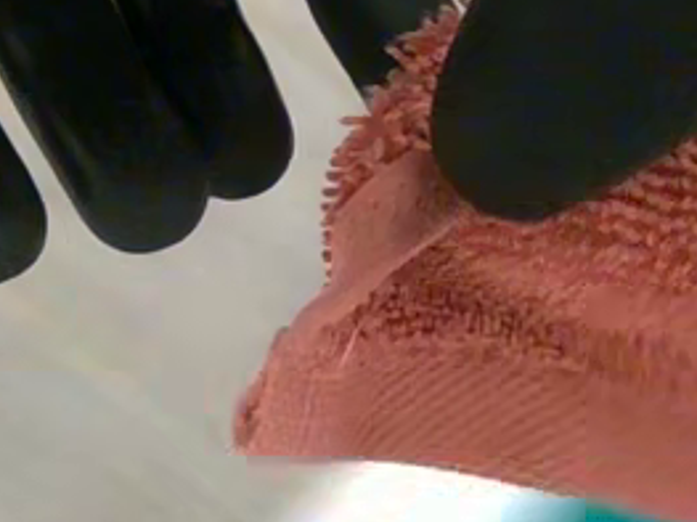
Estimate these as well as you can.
the point at 157,268 camera depth (millimeters) ... 550
camera depth of the point at 218,512 (millimeters) ... 572
measured distance the point at 165,502 to the point at 287,14 (millimeters) ... 272
the point at 192,520 range from camera (millimeters) ... 568
sensor-to-point at 186,502 distance (millimeters) ... 566
the point at 287,14 z distance from camera (millimeters) ... 555
